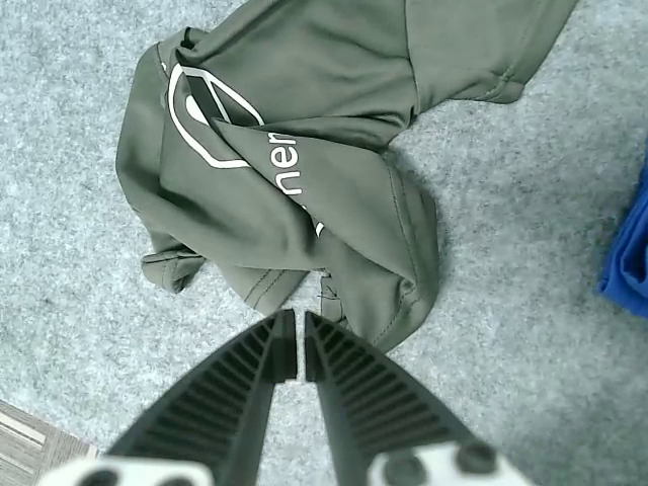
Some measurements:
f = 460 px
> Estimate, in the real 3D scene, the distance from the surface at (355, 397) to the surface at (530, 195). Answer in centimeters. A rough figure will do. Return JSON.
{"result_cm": 16}
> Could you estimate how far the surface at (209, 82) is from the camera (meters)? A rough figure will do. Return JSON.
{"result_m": 0.22}
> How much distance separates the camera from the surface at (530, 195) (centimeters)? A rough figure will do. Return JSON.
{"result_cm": 22}
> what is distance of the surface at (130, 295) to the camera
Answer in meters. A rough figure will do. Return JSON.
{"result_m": 0.24}
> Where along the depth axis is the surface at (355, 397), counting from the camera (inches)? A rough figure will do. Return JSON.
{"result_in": 4}
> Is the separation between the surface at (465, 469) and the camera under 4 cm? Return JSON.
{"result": false}
